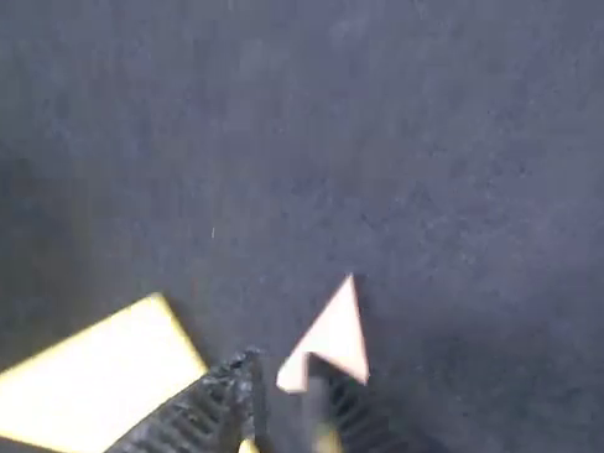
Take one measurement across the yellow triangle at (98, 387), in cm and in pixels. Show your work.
Physical size ≈ 6.6 cm
Edges: (5, 437), (188, 340)
Apparent size = √((188 - 5)² + (437 - 340)²) = 207 px
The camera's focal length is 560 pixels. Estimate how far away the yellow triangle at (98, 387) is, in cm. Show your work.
Distance = focal length · physical size / apparent size = 560 · 6.6 / 207 = 17.9 cm
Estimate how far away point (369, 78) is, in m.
0.152
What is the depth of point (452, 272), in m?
0.162
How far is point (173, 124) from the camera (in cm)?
15.6
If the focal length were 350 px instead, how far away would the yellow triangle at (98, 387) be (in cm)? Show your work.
Distance = focal length · physical size / apparent size = 350 · 6.6 / 207 = 11.2 cm
